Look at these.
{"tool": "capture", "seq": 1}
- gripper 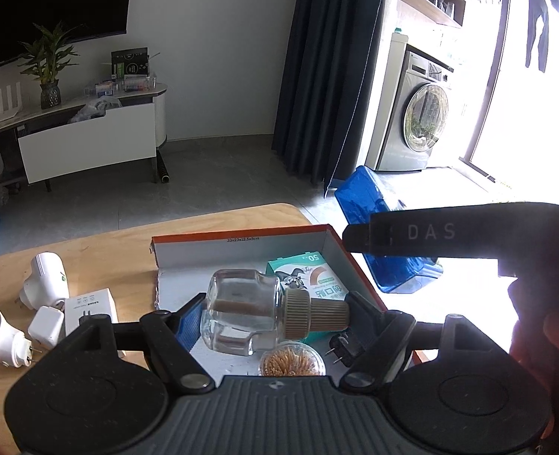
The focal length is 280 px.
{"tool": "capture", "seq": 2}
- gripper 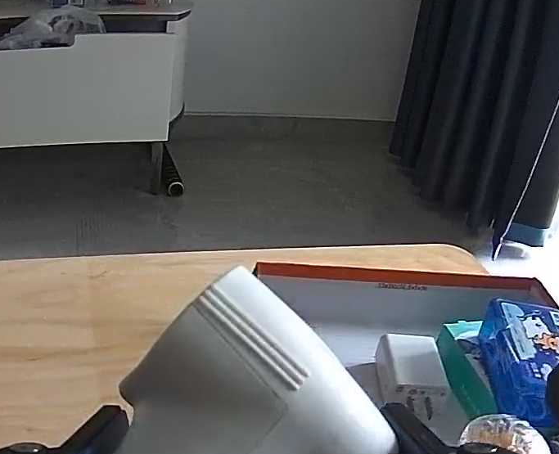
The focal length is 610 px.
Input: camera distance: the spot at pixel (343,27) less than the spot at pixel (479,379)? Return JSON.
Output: {"estimate": false}
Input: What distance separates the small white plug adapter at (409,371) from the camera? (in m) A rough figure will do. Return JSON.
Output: {"estimate_m": 0.35}
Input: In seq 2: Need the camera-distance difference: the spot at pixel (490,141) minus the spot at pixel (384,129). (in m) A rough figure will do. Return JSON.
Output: {"estimate_m": -0.47}
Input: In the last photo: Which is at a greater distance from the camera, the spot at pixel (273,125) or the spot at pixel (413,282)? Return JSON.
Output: {"estimate": "spot at pixel (273,125)"}
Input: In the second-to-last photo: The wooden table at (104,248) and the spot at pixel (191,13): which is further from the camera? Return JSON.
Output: {"estimate": "spot at pixel (191,13)"}
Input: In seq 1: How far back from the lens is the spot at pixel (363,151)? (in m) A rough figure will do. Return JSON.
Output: {"estimate_m": 1.24}
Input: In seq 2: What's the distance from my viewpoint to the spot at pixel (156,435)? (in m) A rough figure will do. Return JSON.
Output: {"estimate_m": 0.11}
